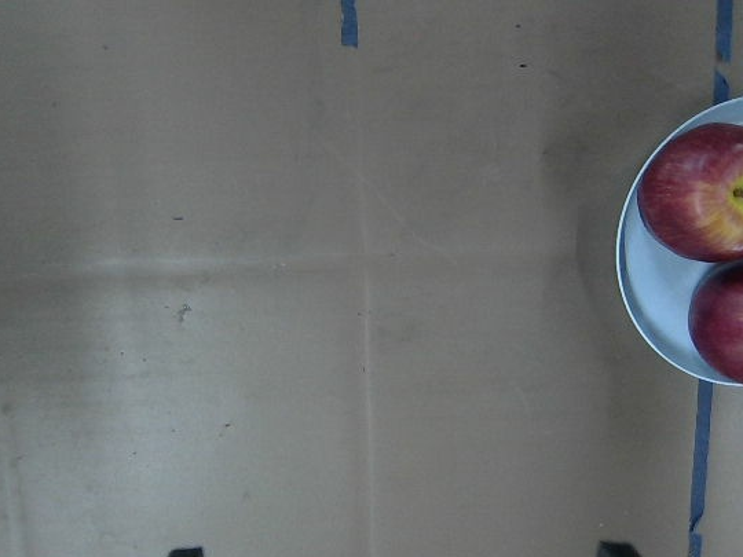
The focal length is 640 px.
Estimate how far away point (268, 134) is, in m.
0.406
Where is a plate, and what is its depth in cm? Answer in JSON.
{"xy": [659, 281], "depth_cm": 41.8}
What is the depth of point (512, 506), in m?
0.452
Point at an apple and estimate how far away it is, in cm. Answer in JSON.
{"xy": [712, 191], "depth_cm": 34.7}
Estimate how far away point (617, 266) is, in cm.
42.2
